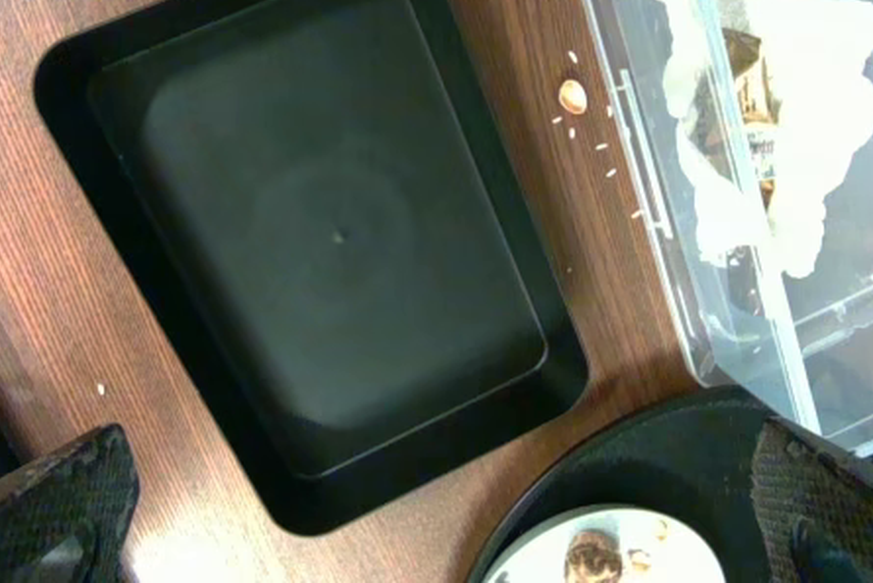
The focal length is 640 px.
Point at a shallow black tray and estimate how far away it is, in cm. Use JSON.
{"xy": [265, 112], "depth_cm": 32.9}
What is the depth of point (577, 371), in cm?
36.7
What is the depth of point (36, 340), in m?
0.327
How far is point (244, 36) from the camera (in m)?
0.320
